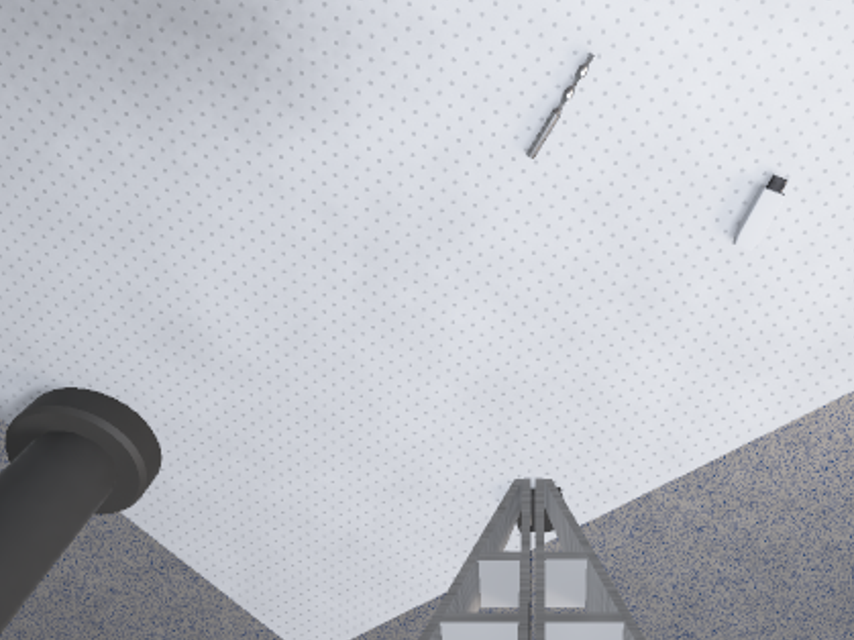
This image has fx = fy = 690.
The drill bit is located 8.9 in from the end effector's fingertips.
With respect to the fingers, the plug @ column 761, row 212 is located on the right.
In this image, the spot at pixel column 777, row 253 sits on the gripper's right.
